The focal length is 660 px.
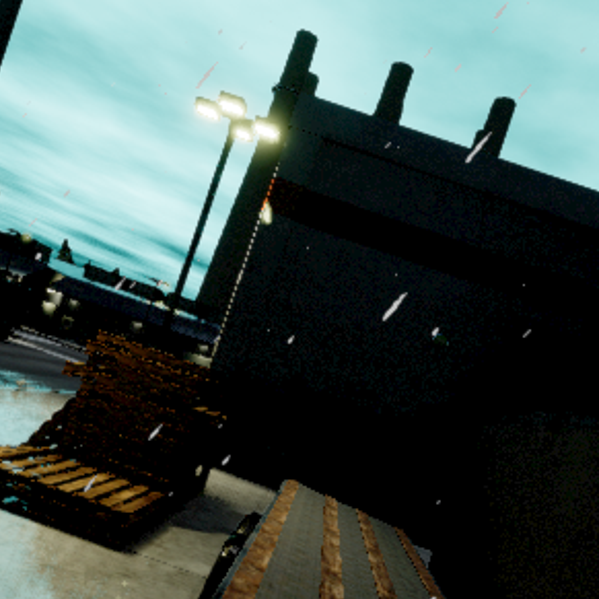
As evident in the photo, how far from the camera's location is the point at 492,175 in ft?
63.8

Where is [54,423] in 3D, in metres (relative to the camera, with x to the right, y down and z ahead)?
(-4.29, 2.21, 11.34)

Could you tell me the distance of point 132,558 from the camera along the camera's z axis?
828 centimetres

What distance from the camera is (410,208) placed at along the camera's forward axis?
19.7 m

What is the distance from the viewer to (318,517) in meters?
8.02

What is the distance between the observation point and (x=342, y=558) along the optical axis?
20.6ft

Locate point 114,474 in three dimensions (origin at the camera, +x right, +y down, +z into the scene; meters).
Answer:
(-3.07, 2.93, 10.56)

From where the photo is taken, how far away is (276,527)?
20.7 ft

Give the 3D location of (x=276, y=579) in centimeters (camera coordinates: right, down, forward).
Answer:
(-17, 210, 463)

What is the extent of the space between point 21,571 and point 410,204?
15.4m

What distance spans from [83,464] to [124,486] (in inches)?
33.4

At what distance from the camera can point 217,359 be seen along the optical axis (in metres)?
19.0

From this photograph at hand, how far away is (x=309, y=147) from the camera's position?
65.2ft

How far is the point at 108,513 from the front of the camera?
333 inches
